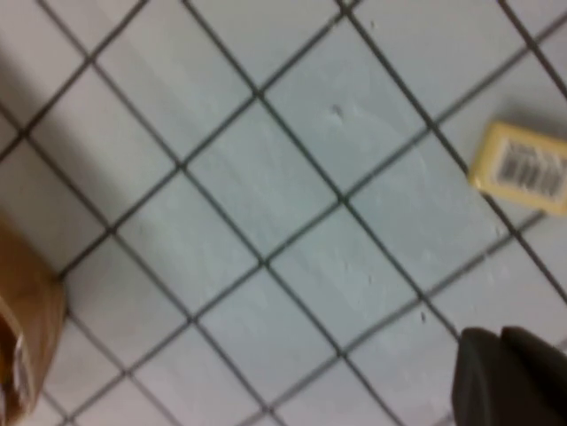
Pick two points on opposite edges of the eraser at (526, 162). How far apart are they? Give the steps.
Physical span ≈ 2.7 cm
Endpoints: (515, 201), (536, 132)
Span in pixels = √((536 - 515)² + (201 - 132)²) = 72 px
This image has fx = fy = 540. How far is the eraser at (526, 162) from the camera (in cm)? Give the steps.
Distance = focal length × physical span / span in pixels = 540 × 2.7 / 72 = 20.2 cm
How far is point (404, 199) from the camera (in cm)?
21.1
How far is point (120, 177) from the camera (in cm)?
21.8
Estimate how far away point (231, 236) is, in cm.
22.2
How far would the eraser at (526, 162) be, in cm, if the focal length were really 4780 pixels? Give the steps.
Distance = focal length × physical span / span in pixels = 4780 × 2.7 / 72 = 179.2 cm
